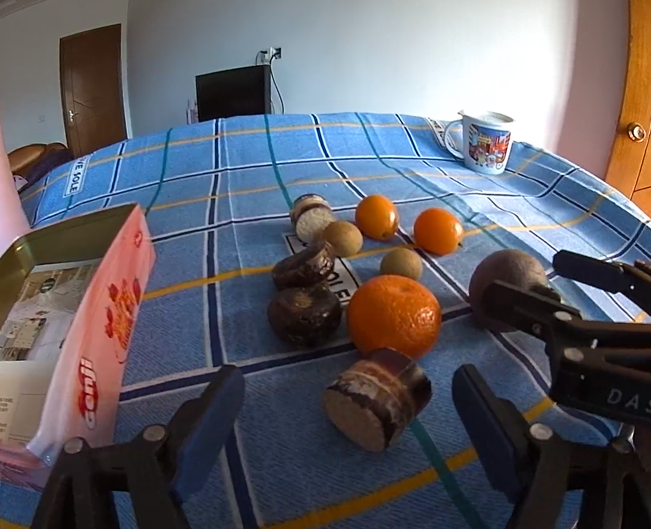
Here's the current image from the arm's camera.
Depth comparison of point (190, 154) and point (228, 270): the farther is point (190, 154).
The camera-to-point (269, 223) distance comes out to 0.266 metres.
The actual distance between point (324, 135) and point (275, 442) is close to 0.434 metres.
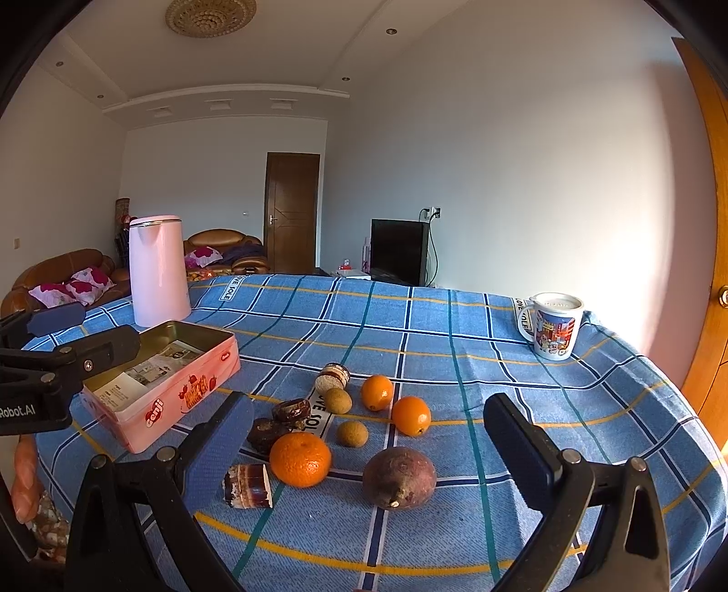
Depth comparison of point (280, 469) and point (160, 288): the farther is point (160, 288).
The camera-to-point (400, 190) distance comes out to 2.153 metres.
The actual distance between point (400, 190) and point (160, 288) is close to 2.087 metres.
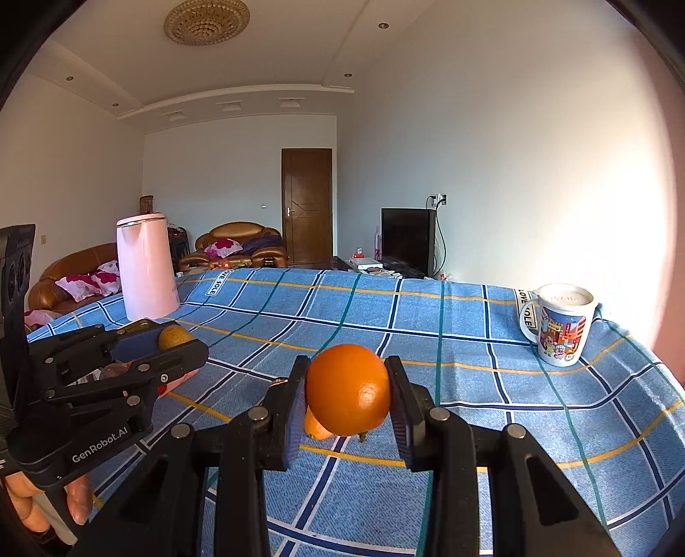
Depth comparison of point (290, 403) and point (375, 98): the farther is point (375, 98).
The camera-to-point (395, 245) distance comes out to 2.015 metres.
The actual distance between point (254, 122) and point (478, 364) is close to 4.717 metres.
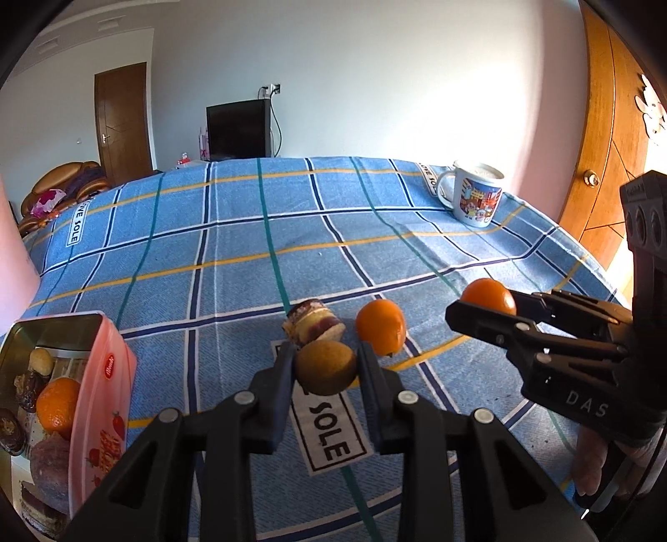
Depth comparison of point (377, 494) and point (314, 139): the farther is point (314, 139).
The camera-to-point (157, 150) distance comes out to 2.888 metres.
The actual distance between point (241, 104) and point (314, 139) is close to 0.579 metres.
